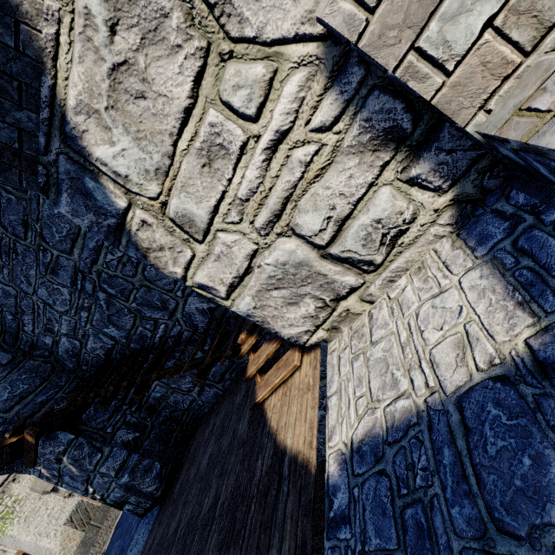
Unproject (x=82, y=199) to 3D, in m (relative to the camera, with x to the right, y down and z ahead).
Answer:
(-1.64, -0.65, 2.33)

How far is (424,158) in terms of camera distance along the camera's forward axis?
1.77m

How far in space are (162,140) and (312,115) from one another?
3.48 ft

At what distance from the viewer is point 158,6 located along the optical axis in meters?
1.58

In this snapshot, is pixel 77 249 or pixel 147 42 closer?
pixel 147 42

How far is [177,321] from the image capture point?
17.3ft

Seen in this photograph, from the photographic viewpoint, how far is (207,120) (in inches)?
73.0

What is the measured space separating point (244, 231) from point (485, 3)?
5.83 feet

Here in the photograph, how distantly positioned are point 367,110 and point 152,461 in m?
7.59

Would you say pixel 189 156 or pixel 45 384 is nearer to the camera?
pixel 189 156

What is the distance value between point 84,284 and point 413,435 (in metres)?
5.71

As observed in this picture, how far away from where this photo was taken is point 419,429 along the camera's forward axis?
1.41 meters

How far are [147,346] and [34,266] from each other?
2516mm

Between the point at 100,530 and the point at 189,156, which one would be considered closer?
the point at 189,156

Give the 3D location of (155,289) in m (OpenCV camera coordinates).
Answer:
(-2.16, 0.21, 4.93)

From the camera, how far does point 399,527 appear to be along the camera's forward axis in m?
1.25

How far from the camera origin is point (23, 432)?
16.3 ft

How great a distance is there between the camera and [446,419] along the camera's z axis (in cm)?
131

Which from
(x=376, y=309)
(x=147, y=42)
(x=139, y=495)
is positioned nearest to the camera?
(x=147, y=42)

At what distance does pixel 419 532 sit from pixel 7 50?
349 cm

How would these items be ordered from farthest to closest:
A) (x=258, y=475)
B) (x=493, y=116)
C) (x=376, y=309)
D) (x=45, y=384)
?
(x=45, y=384), (x=258, y=475), (x=376, y=309), (x=493, y=116)

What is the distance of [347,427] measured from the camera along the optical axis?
6.30ft

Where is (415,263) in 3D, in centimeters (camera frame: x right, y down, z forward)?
(108, -11, 218)
